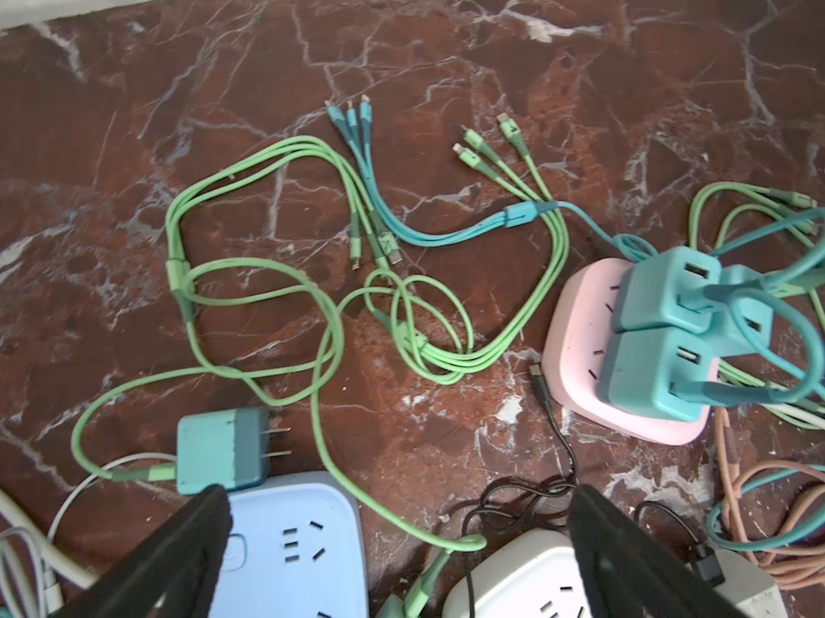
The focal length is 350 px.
Which way should the pink plastic socket block at (578, 336) slide to get farther from the centre of the photo, left or right? Format: JSON
Answer:
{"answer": "right"}
Would you need to add to the teal plug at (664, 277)'s x-coordinate to reach the centre's x? Format: JSON
Answer:
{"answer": "no"}
To tow the pink plastic socket block at (578, 336) toward the nearer side edge of the picture, do you pull it left? Format: JSON
Answer:
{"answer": "no"}
Would the teal plug have to move rightward in the picture to reach its centre? Format: JSON
Answer:
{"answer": "no"}
